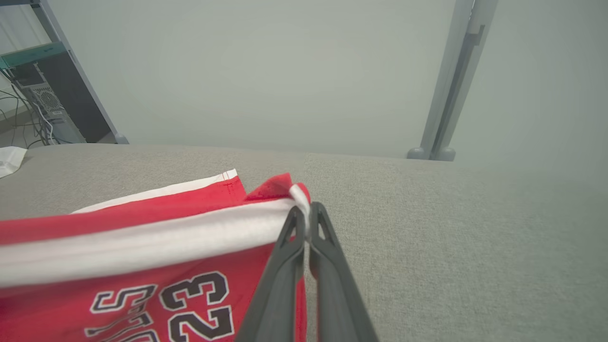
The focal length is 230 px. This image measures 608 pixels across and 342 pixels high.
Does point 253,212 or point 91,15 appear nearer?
point 253,212

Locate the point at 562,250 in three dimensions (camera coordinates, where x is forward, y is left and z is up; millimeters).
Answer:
(190, -221, -51)

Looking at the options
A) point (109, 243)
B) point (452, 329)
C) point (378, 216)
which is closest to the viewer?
point (109, 243)

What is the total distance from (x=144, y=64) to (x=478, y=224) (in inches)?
30.58

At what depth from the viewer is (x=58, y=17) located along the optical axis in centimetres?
56.2

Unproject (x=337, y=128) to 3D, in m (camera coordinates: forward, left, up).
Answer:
(0.593, -0.086, 0.155)

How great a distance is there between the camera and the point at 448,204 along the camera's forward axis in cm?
24.0

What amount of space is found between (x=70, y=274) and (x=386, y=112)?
573mm

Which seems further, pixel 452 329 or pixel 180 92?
pixel 180 92

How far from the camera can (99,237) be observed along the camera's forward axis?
0.120 m

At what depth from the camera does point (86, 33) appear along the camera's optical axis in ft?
1.887

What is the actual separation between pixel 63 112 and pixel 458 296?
5.630 feet

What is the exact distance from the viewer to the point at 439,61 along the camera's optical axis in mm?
457

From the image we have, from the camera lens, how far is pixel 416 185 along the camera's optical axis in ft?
0.886

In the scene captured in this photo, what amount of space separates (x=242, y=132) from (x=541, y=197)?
2.050 feet

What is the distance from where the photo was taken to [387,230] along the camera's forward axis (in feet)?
0.703

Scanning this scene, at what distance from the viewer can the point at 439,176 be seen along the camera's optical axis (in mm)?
287
